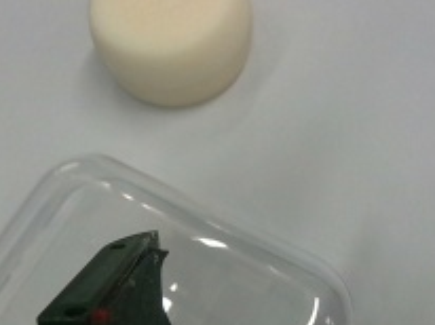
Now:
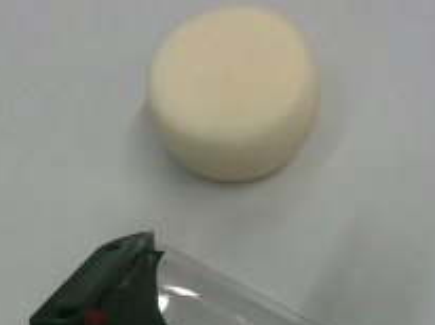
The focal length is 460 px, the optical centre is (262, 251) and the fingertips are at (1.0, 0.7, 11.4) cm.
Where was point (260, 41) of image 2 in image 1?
out of view
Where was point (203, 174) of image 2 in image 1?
[148, 100]
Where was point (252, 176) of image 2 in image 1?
[193, 100]
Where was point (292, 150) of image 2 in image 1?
[229, 76]
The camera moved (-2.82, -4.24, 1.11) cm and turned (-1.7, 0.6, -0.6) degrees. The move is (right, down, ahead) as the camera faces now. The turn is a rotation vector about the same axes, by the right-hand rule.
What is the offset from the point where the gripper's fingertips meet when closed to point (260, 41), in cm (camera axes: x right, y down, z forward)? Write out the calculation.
In image 1: out of view, so can't triangulate
Depth by eye ≈ 17.0 cm
Right of the camera = (x - centre x) * depth / focal length = (260 - 262) * 17.0 / 460 = -0.1 cm
Down from the camera = (y - centre y) * depth / focal length = (41 - 251) * 17.0 / 460 = -7.8 cm
From the fingertips = (right, down, depth) - fingertips = (-0.1, -7.8, 17.0) - (1.0, 0.7, 11.4) = (-1.1, -8.5, 5.6) cm
Between the fingers? no
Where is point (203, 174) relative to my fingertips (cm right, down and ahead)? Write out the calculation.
In image 1: (148, 100)
Lens distortion: small
Without the rotation = (148, 100) rotated by (1.7, -0.6, 0.6) degrees = (143, 83)
Shift in y = 83 - 174 = -91 px
Pixels from centre = 83 - 251 = -168 px
Depth = (focal length * move down - pixels from centre * move ahead) / shift = (460 * (-4.24) - (-168) * 1.11) / (-91) = (-1950.4 - (-186.48)) / (-91) = -1763.92 / (-91) = 19.4 cm
Right of the camera = (x - centre x) * depth / focal length = (203 - 262) * 19.4 / 460 = -2.5 cm
Down from the camera = (y - centre y) * depth / focal length = (174 - 251) * 19.4 / 460 = -3.2 cm
From the fingertips = (right, down, depth) - fingertips = (-2.5, -3.2, 19.4) - (1.0, 0.7, 11.4) = (-3.5, -3.9, 8.0) cm
Between the fingers? no
